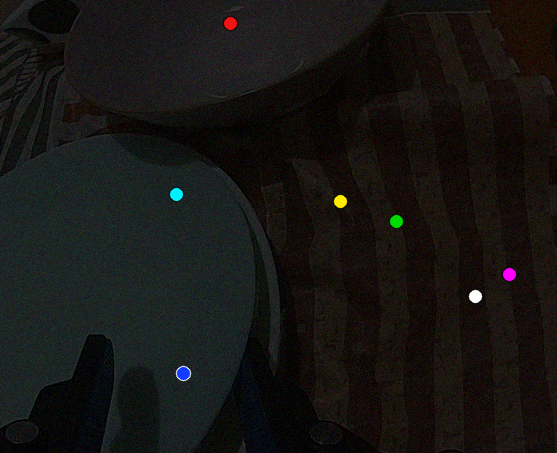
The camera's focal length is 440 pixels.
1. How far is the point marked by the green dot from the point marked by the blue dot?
9.0 cm
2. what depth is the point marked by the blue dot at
11.2 cm
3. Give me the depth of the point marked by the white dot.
15.3 cm
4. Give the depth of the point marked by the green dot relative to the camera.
15.4 cm
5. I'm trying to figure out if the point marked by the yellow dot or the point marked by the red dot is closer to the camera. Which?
The point marked by the yellow dot
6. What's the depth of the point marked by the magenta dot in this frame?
15.5 cm
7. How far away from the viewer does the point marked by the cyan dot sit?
14.9 cm
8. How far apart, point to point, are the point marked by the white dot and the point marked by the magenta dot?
1.8 cm
